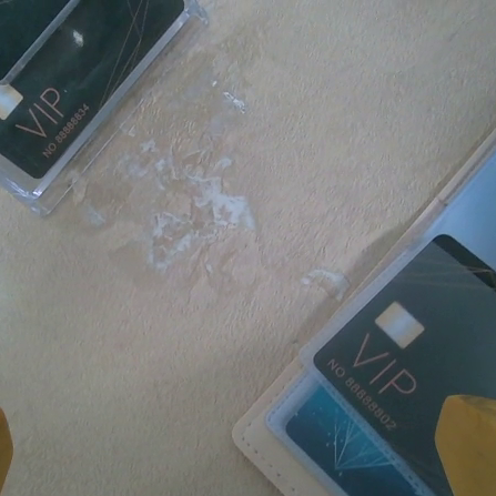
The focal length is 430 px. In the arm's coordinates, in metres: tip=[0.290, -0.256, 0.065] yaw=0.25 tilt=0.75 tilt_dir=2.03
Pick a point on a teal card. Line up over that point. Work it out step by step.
Teal card: pixel (353, 441)
Spot straight below the gripper: (246, 407)
Error right in the image ≈ 0.032 m
Error up in the image ≈ -0.009 m
Image right, in the arm's axes = (cos(yaw), sin(yaw)) = (cos(0.25), sin(0.25)) = (0.969, 0.247)
Image up, in the arm's axes = (-sin(yaw), cos(yaw)) = (-0.247, 0.969)
Move = error right × image right + error up × image up = 0.032 × (0.969, 0.247) + (-0.009) × (-0.247, 0.969) = (0.033, -0.001) m
Goal = tip + move = (0.290, -0.256) + (0.033, -0.001) = (0.323, -0.257) m
Distance to move = √(0.033² + (-0.001)²) = 0.033 m
Already lined up (within 0.02 m)? 0.033 ≥ 0.02, so no
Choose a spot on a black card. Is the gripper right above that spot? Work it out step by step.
Black card: pixel (453, 353)
Spot straight below the gripper: (246, 407)
Error right in the image ≈ 0.059 m
Error up in the image ≈ 0.015 m
Image right, in the arm's axes = (cos(yaw), sin(yaw)) = (cos(0.25), sin(0.25)) = (0.969, 0.247)
Image up, in the arm's axes = (-sin(yaw), cos(yaw)) = (-0.247, 0.969)
Move = error right × image right + error up × image up = 0.059 × (0.969, 0.247) + 0.015 × (-0.247, 0.969) = (0.053, 0.029) m
Goal = tip + move = (0.290, -0.256) + (0.053, 0.029) = (0.343, -0.227) m
Distance to move = √(0.053² + 0.029²) = 0.060 m
Lined up (within 0.02 m)? 0.060 ≥ 0.02, so no
